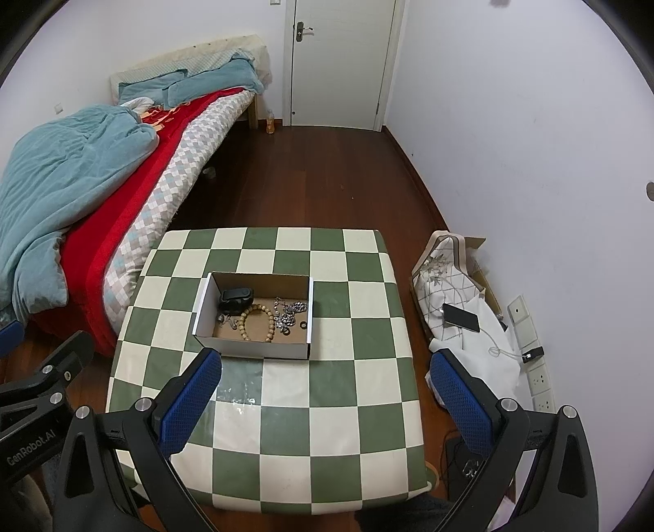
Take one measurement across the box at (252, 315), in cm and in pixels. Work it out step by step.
Actual size ~ 14.0 cm
Edges: (251, 357), (254, 273)
Size in pixels = sqrt((254 - 251)**2 + (357 - 273)**2) = 84 px
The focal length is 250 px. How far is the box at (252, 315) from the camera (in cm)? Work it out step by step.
Distance from the camera = focal length * actual size / size in pixels = 250 * 14.0 / 84 = 41.7 cm
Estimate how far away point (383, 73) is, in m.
1.612
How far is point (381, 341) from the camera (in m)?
0.434
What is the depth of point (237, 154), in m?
1.664
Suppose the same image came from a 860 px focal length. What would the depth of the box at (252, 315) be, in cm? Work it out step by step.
Distance from the camera = focal length * actual size / size in pixels = 860 * 14.0 / 84 = 143.3 cm
